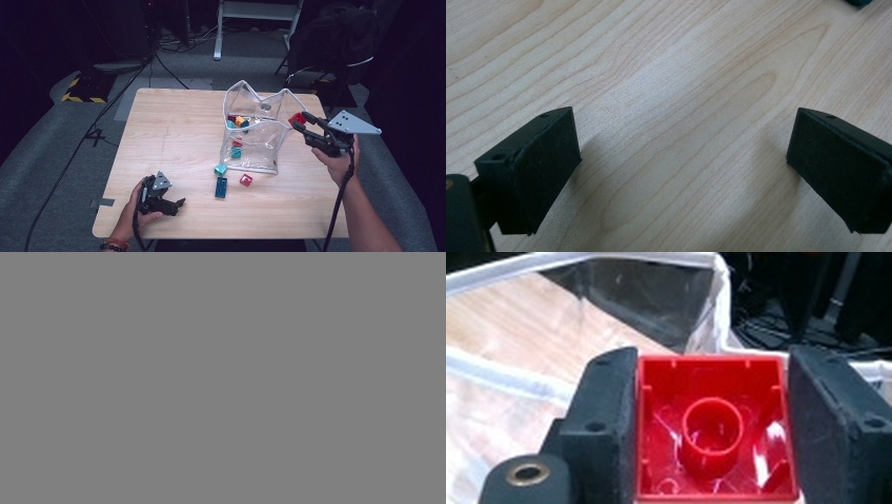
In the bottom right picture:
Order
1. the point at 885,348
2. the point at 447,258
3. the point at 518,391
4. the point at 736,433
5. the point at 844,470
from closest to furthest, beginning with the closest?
the point at 844,470 → the point at 736,433 → the point at 518,391 → the point at 447,258 → the point at 885,348

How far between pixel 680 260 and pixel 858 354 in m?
1.891

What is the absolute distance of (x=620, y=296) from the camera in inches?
13.26

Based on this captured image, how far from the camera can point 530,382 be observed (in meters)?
0.198

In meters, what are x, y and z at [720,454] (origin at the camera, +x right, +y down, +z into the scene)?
(0.010, 0.014, 0.097)

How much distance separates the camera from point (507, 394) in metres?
0.205

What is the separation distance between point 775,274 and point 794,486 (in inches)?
82.34

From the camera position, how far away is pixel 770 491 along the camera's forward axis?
100mm

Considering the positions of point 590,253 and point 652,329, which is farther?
point 652,329

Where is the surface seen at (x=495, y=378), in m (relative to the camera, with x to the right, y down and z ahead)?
(-0.068, 0.000, 0.199)

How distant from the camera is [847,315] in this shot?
2121 mm

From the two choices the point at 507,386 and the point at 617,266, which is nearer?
the point at 507,386

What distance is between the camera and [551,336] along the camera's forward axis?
32.2 centimetres

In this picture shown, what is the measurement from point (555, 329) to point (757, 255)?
1.889m

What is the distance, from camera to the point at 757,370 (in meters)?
0.110

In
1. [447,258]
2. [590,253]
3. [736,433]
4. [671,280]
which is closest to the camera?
[736,433]

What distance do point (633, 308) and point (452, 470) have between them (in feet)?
0.555

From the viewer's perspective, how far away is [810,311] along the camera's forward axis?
5.591 ft

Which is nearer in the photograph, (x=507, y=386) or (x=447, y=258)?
(x=507, y=386)

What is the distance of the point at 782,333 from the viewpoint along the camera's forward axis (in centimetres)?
209.9

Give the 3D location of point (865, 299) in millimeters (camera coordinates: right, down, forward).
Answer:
(804, -323, 2035)

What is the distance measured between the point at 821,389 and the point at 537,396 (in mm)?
138
